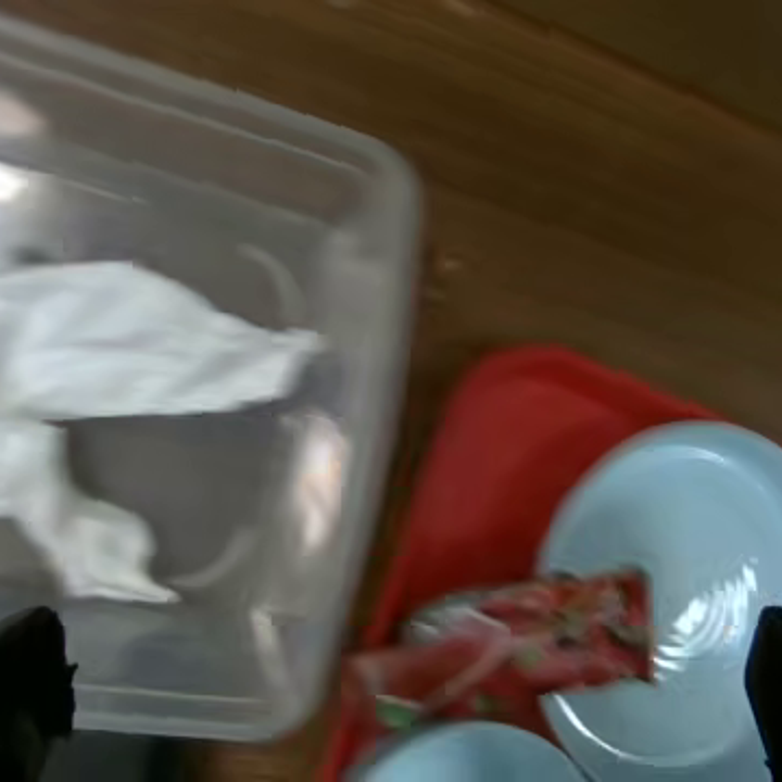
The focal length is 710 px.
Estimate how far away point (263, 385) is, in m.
0.270
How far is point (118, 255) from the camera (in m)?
0.287
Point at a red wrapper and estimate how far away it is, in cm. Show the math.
Position in the image: (509, 644)
Opposite edges: (346, 694), (649, 627)
Span in the image = √((649 - 346)² + (694 - 627)²) = 310 px
Actual span ≈ 13.4 cm
Distance from the camera = focal length · actual span / span in the image = 710 · 13.4 / 310 = 30.7 cm
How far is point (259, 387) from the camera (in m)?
0.270
